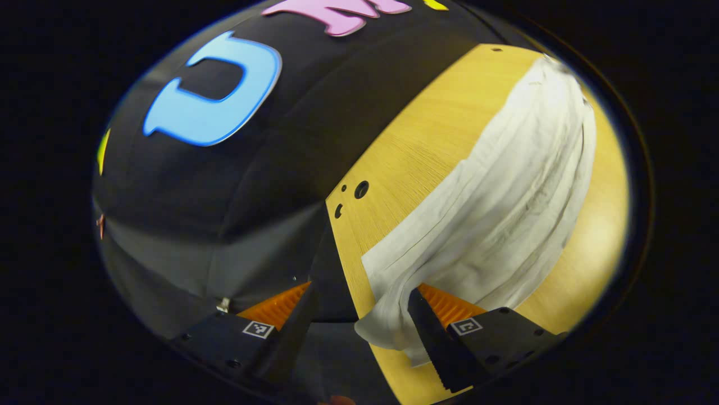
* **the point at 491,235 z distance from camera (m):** 0.160
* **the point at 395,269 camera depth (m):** 0.259
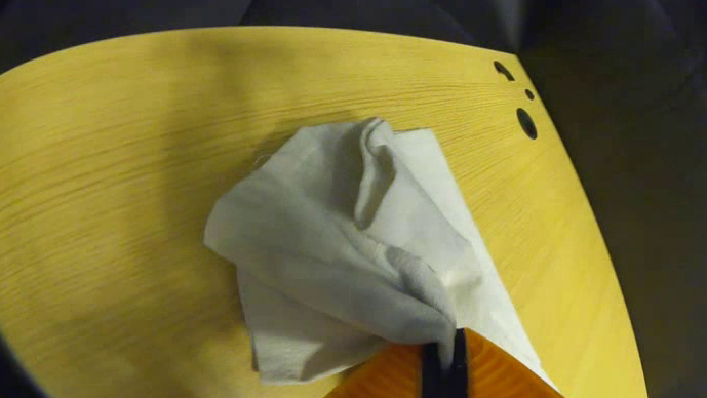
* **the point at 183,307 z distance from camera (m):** 0.141
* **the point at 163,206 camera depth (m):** 0.160
